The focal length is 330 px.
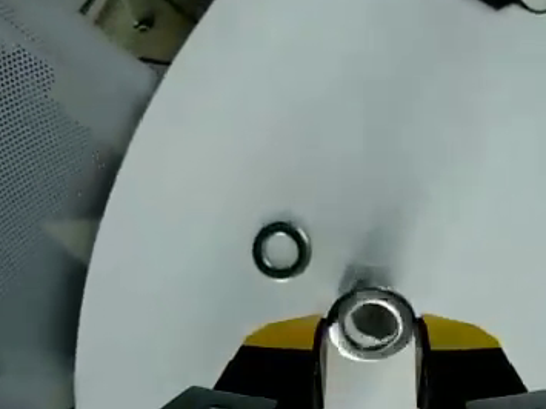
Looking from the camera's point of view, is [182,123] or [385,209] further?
[182,123]

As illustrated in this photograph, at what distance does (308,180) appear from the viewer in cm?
20.2

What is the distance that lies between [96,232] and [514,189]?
13.15 inches

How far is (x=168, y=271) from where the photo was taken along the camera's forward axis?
0.22 m

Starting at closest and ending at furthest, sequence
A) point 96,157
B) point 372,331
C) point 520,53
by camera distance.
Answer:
point 372,331 → point 520,53 → point 96,157

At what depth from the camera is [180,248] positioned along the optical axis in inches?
8.59

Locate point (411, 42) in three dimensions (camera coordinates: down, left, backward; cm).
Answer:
(-11.6, -9.4, -19.5)

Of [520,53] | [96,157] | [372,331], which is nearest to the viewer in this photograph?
[372,331]

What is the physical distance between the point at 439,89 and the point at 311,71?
8.9 centimetres

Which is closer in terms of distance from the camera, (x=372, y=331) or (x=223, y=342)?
(x=372, y=331)

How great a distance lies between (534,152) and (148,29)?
1460 mm

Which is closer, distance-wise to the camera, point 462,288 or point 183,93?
point 462,288

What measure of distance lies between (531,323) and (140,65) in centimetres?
34.5

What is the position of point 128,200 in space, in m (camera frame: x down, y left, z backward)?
(-0.001, 0.112, -0.232)

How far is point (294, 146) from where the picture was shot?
0.21 meters

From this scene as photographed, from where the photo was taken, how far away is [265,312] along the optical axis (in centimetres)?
20.1

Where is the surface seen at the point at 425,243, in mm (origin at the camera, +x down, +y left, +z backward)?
(26, -92, -183)

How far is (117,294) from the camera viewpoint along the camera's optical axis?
0.23 meters

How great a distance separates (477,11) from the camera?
0.18 meters

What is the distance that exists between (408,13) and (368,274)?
0.629 ft

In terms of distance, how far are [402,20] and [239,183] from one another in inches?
6.55

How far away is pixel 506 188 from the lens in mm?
172

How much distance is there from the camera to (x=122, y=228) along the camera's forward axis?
0.23 meters
